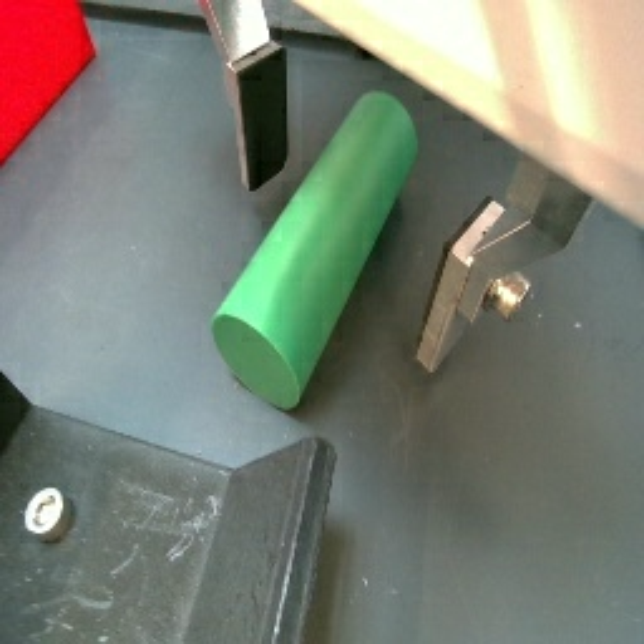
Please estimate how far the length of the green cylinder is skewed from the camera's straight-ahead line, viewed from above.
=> About 30 degrees.
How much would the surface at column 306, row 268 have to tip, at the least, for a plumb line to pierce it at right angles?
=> About 24 degrees.
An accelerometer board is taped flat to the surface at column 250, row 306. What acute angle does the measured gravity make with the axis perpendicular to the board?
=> About 4 degrees.
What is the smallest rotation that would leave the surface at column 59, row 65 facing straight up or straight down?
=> About 89 degrees.
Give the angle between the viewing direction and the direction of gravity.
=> About 38 degrees.
